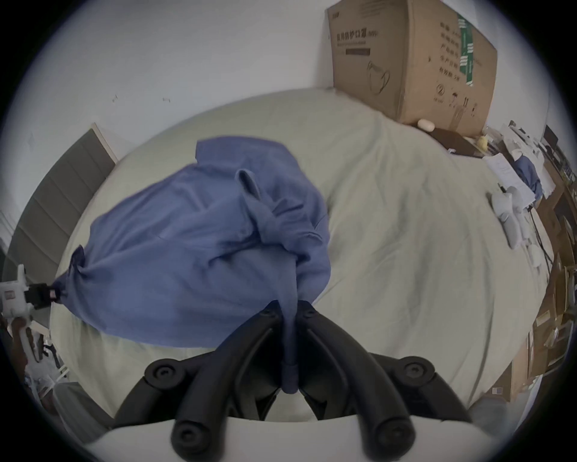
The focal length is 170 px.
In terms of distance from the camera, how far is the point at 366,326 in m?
0.13

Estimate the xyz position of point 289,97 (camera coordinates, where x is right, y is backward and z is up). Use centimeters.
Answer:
(0.6, -58.0, 56.6)

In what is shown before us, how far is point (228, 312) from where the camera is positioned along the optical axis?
5.91 inches

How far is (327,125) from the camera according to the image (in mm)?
356

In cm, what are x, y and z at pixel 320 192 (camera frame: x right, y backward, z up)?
(4.4, -22.7, 5.3)

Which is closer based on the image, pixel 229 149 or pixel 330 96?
pixel 229 149

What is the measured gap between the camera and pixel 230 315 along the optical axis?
149 mm

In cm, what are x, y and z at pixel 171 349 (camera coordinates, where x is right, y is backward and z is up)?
(-13.3, -13.4, -13.4)

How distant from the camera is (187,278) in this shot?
170 mm

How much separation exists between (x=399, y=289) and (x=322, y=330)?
0.395 ft

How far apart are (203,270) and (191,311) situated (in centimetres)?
4.8

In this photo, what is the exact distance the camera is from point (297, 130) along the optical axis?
1.150ft

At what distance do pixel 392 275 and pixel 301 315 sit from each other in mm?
120

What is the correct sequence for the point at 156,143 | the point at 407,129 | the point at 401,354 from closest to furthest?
the point at 401,354 < the point at 407,129 < the point at 156,143

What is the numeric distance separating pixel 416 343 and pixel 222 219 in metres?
0.26

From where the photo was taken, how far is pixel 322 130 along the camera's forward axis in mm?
338

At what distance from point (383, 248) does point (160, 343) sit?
27.8 centimetres

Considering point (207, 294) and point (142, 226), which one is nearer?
point (207, 294)

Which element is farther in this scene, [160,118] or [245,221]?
[160,118]

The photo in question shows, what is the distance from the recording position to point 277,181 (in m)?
0.21

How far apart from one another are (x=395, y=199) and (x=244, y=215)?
0.20 m

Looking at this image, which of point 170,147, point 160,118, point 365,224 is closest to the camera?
point 365,224

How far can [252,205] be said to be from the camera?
18.1cm
